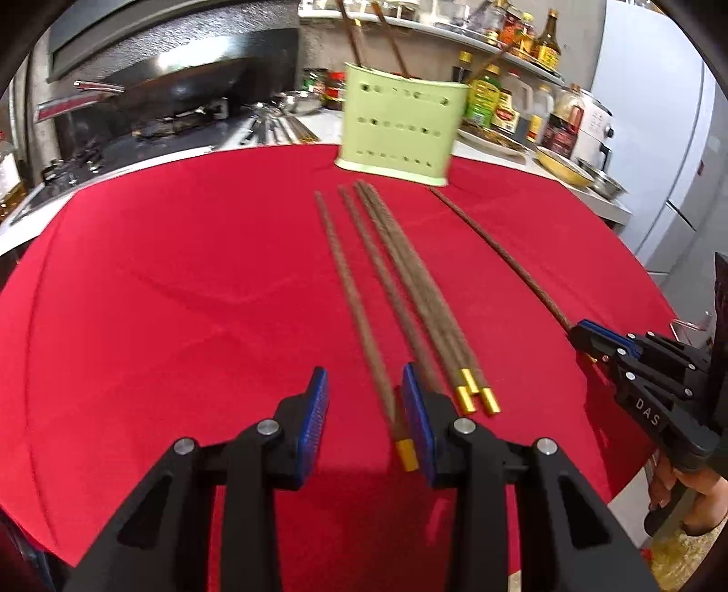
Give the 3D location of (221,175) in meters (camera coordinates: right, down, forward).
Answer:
(-0.174, -0.161, 0.284)

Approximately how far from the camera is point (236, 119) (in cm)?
48.7

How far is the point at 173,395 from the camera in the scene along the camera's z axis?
11.9 cm

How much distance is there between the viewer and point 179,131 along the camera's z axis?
40.7cm

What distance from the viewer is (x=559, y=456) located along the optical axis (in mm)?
57

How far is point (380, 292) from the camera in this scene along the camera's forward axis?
7.27 inches

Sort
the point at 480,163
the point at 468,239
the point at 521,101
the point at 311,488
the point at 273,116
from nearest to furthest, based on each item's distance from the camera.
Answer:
the point at 311,488 → the point at 468,239 → the point at 480,163 → the point at 273,116 → the point at 521,101

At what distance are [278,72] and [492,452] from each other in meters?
0.877

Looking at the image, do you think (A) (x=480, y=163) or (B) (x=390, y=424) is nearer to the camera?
(B) (x=390, y=424)

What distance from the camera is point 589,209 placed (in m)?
0.404

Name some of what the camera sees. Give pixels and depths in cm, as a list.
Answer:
- outermost chopstick [360, 319]: 16.3 cm

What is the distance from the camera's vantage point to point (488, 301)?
0.192m

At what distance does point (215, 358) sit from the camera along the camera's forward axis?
5.47 inches

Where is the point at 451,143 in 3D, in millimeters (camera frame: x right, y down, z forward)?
(102, -191, 275)

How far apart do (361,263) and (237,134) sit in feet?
1.435

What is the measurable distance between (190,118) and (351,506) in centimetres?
68.8

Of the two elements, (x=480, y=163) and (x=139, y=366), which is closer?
(x=139, y=366)

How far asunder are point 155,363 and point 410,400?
142 millimetres
